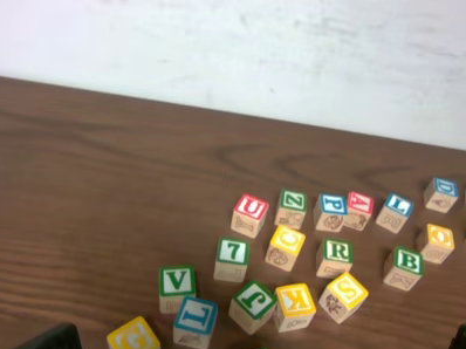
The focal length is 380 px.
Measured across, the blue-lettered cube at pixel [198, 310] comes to 3.2 cm.
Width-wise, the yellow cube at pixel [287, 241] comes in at 3.0 cm.
